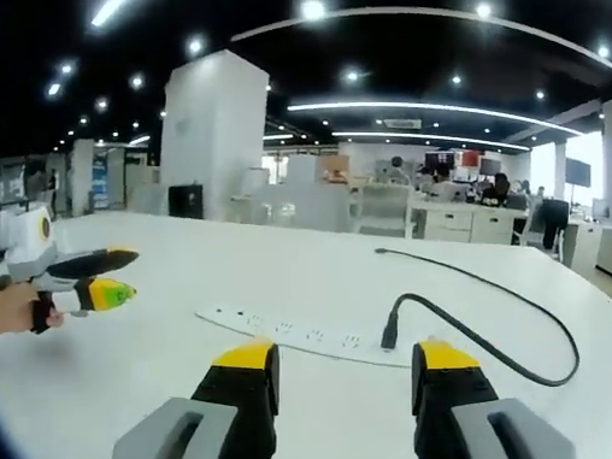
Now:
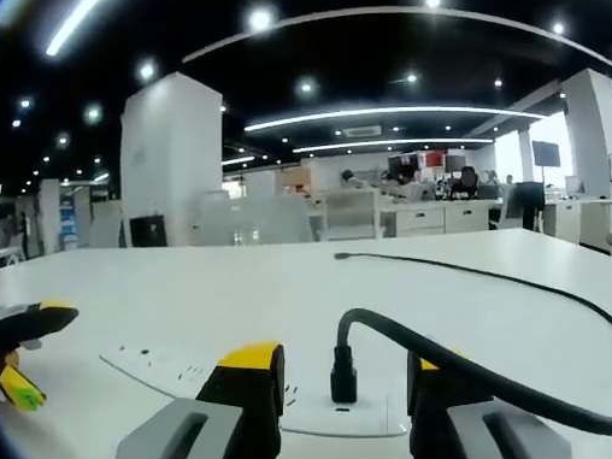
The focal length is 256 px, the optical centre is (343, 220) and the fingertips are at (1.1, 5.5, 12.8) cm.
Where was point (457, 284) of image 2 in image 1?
[470, 289]
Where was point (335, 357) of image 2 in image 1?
[389, 318]
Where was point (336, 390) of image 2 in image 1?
[385, 338]
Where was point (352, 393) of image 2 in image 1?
[393, 343]
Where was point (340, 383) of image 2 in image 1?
[388, 335]
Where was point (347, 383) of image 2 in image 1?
[392, 335]
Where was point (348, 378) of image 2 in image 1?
[394, 332]
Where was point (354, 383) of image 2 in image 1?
[395, 339]
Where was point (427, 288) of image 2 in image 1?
[447, 288]
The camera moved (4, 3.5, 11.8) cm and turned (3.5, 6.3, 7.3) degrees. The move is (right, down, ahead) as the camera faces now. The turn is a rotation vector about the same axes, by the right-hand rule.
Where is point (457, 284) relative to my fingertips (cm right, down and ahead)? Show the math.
In image 1: (470, 289)
Lens distortion: too large to triangulate
Depth ≈ 33.0 cm
Right of the camera ≈ 16.2 cm
Down from the camera ≈ 9.1 cm
From the fingertips = (right, down, depth) - fingertips = (16.2, 9.1, 33.0) - (1.1, 5.5, 12.8) = (15.1, 3.6, 20.2) cm
Between the fingers? no
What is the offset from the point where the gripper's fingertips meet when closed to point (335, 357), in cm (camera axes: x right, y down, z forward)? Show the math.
In image 1: (389, 318)
Lens distortion: too large to triangulate
Depth ≈ 13.6 cm
Right of the camera ≈ -0.5 cm
Down from the camera ≈ 8.1 cm
From the fingertips = (right, down, depth) - fingertips = (-0.5, 8.1, 13.6) - (1.1, 5.5, 12.8) = (-1.6, 2.6, 0.8) cm
Between the fingers? no
